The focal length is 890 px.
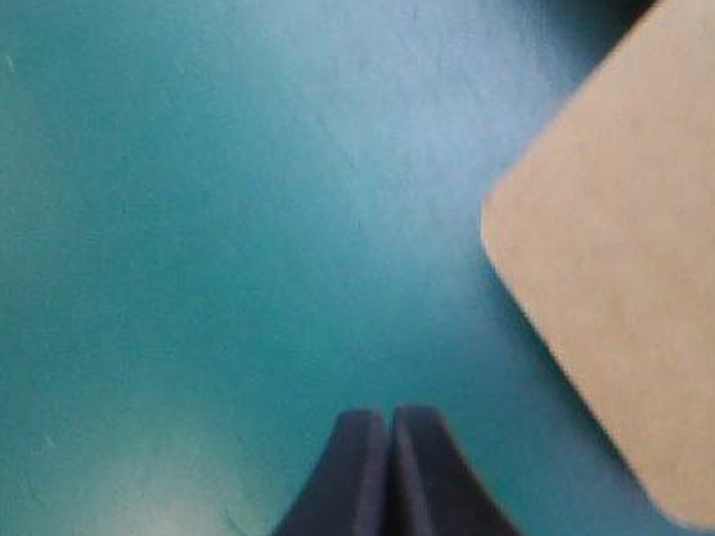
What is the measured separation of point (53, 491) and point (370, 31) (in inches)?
7.89

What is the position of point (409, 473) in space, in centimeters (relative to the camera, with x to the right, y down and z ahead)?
(0.6, 2.2, 9.7)

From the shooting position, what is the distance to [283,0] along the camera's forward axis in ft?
1.09

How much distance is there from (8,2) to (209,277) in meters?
0.14

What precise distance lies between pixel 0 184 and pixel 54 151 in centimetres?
2.4

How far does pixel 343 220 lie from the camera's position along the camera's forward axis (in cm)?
31.9

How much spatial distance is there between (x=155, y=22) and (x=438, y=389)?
174mm

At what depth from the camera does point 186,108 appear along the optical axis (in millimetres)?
332

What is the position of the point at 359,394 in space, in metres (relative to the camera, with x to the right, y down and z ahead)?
(0.001, 0.044, 0.310)

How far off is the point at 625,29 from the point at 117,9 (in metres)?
0.19

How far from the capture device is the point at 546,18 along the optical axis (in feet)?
1.04

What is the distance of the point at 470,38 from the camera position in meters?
0.32

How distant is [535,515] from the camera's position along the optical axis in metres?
0.30

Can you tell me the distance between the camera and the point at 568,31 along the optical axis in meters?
0.32

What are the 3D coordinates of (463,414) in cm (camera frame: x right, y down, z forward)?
(3.6, 5.0, 30.3)

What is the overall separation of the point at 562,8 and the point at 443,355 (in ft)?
0.43

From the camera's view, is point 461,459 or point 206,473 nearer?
point 461,459

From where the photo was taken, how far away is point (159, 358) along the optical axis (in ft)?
1.05

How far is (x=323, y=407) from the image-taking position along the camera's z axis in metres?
0.31

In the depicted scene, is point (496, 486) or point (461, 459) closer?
point (461, 459)
